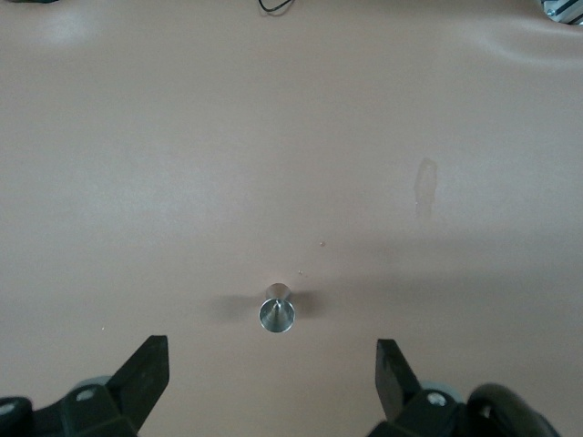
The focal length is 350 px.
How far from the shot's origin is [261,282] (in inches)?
23.24

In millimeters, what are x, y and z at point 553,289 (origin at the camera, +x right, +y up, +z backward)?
(453, -117, -611)

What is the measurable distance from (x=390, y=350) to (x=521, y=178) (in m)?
0.603

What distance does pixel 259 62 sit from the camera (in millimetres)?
582

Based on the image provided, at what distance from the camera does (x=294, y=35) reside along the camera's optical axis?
1.914ft

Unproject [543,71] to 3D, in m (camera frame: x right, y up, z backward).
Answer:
(0.428, 0.260, -0.602)

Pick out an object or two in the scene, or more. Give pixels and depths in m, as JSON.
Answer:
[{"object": "jigger", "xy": [276, 311], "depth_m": 0.491}]

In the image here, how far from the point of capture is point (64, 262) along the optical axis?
0.576 meters

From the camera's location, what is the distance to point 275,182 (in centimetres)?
58.8

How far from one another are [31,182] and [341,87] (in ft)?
1.745

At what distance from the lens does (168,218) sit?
58.1 centimetres

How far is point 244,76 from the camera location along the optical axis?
581mm

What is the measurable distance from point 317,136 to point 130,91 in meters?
0.315

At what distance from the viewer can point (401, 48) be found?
23.27 inches

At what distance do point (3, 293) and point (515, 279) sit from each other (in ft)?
2.823
